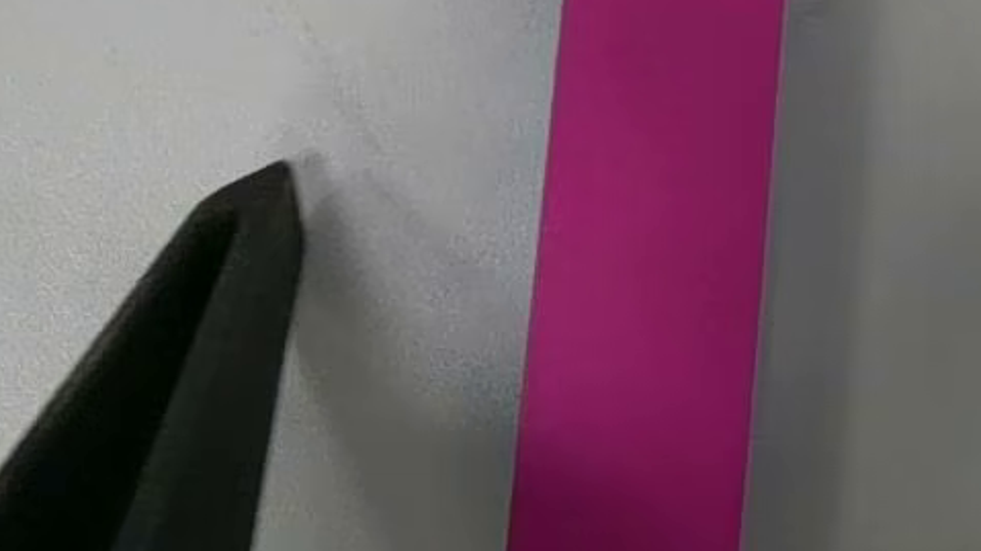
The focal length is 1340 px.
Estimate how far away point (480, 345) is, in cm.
12.8
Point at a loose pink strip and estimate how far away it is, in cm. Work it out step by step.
Pixel: (666, 130)
Endpoints: (546, 149), (773, 170)
Size in the image = sqrt((773 - 546)^2 + (170 - 149)^2) = 228 px
Real size: about 1.9 cm
Depth = focal length * real size / size in the image = 1340 * 1.9 / 228 = 11.2 cm
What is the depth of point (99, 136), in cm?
13.1
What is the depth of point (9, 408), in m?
0.127
